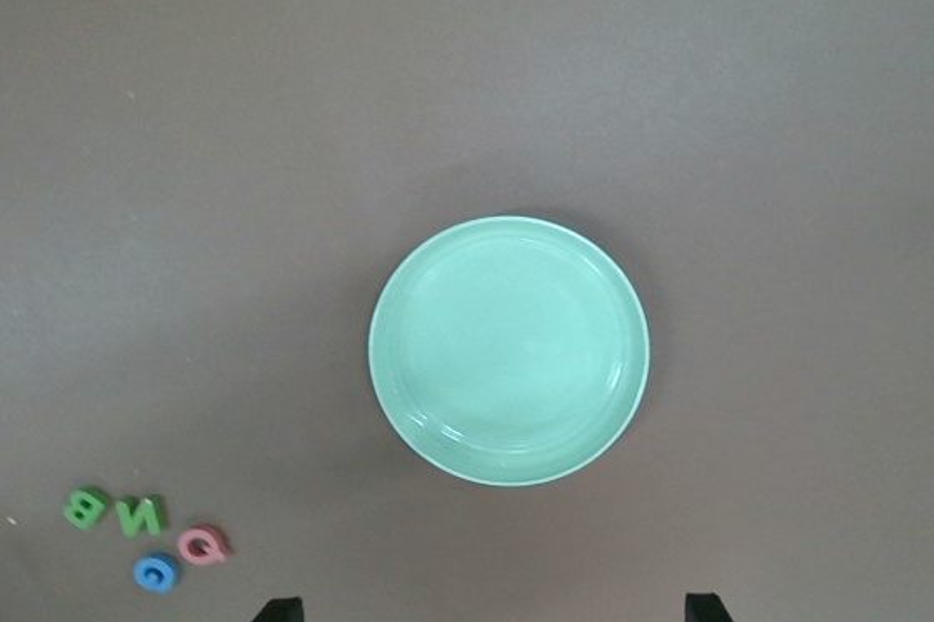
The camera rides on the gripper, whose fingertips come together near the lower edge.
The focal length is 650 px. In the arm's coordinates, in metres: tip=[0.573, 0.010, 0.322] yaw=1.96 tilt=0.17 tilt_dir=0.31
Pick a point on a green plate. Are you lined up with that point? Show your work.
Green plate: at (509, 332)
Spot straight below the gripper: (523, 332)
Gap right in the picture ≈ -0.010 m
Gap up in the picture ≈ -0.001 m
Picture right, in the arm's axes = (cos(yaw), sin(yaw)) = (cos(1.96), sin(1.96)) = (-0.379, 0.925)
Picture up, in the arm's axes = (-sin(yaw), cos(yaw)) = (-0.925, -0.379)
Move = gap right × picture right + gap up × picture up = -0.010 × (-0.379, 0.925) + (-0.001) × (-0.925, -0.379) = (0.005, -0.009) m
Goal = tip + move = (0.573, 0.010) + (0.005, -0.009) = (0.578, 0.001) m
Distance to move = √(0.005² + (-0.009)²) = 0.010 m
Lined up (within 0.02 m)? 0.010 < 0.02, so yes
